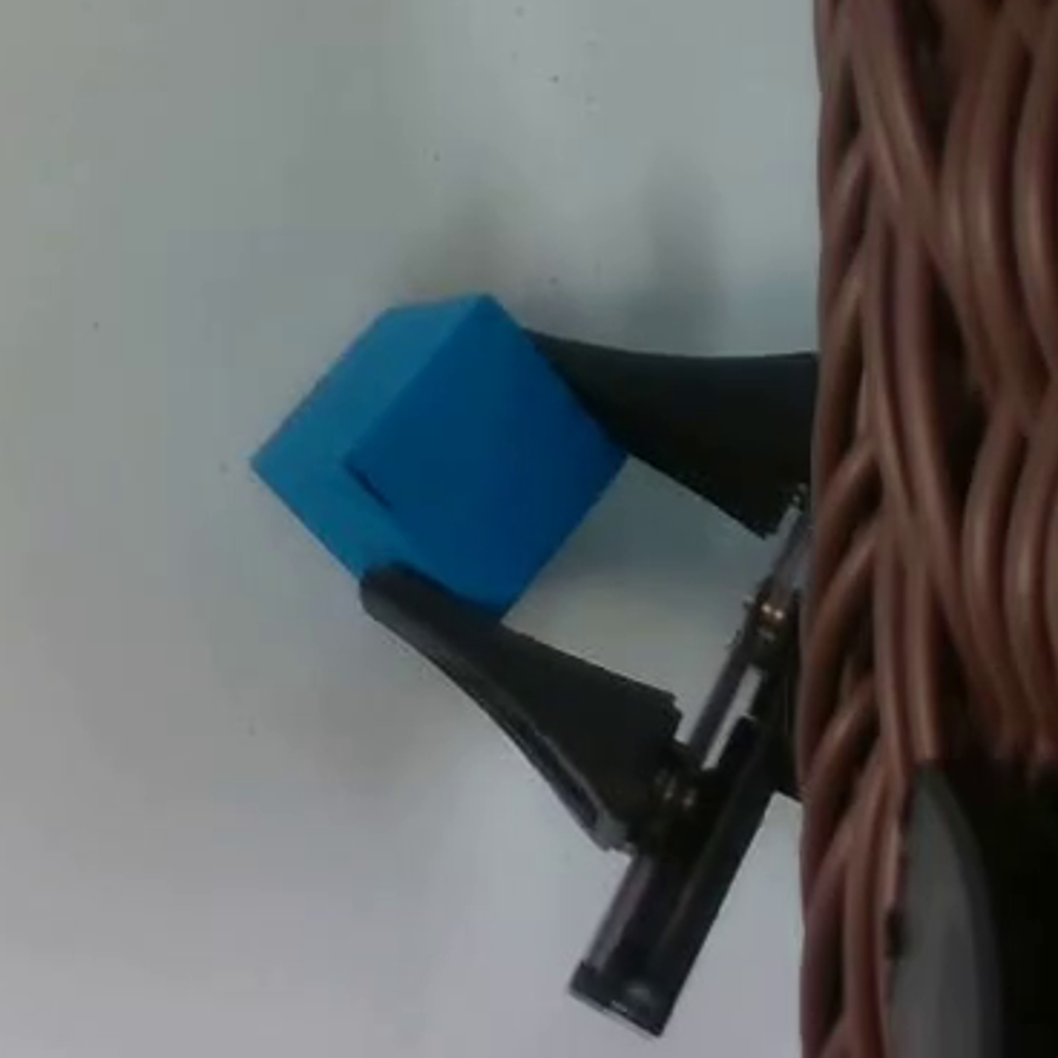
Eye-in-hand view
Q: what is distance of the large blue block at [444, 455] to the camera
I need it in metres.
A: 0.355m
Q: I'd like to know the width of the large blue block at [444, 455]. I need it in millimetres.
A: 63mm
